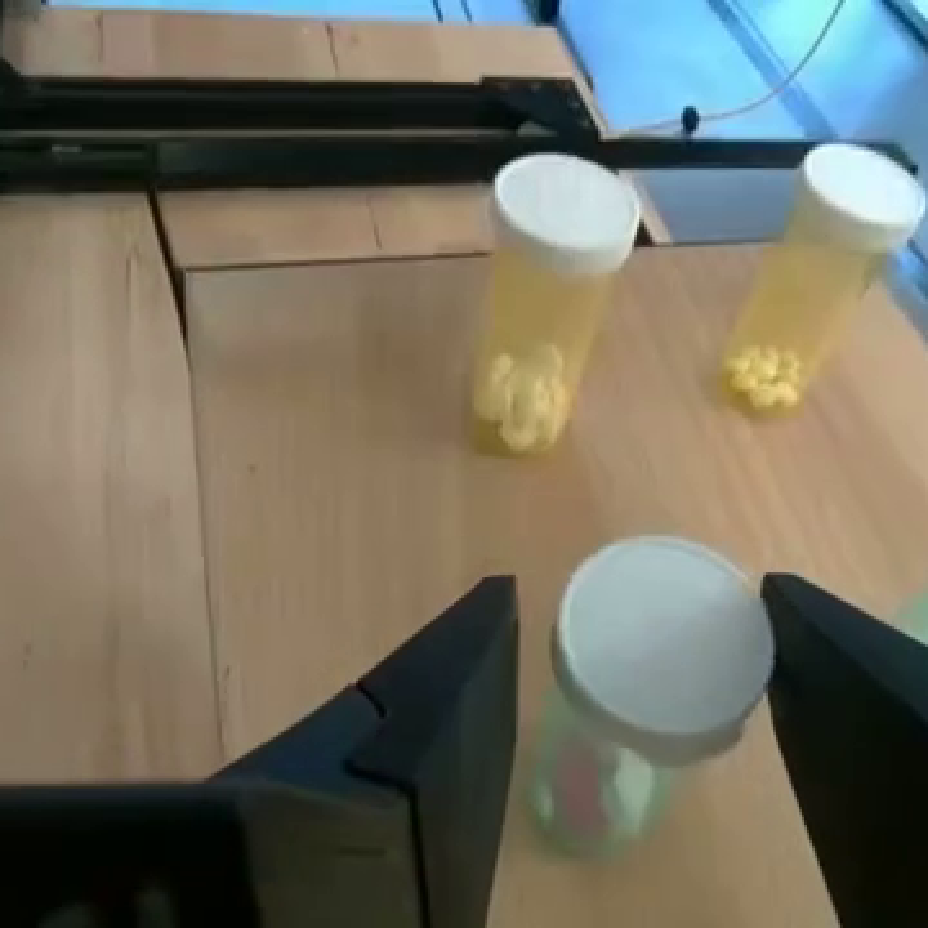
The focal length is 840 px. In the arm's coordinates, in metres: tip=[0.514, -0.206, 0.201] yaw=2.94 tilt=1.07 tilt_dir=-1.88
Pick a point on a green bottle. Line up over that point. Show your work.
Green bottle: pixel (635, 692)
Spot straight below the gripper: (654, 606)
Gap right in the picture ≈ -0.006 m
Gap up in the picture ≈ -0.016 m
Picture right, in the arm's axes = (cos(yaw), sin(yaw)) = (cos(2.94), sin(2.94)) = (-0.980, 0.200)
Picture up, in the arm's axes = (-sin(yaw), cos(yaw)) = (-0.200, -0.980)
Move = gap right · picture right + gap up · picture up = -0.006 · (-0.980, 0.200) + (-0.016) · (-0.200, -0.980) = (0.009, 0.014) m
Goal = tip + move = (0.514, -0.206) + (0.009, 0.014) = (0.523, -0.192) m
Distance to move = √(0.009² + 0.014²) = 0.017 m
Already lined up (within 0.02 m)? 0.017 < 0.02, so yes
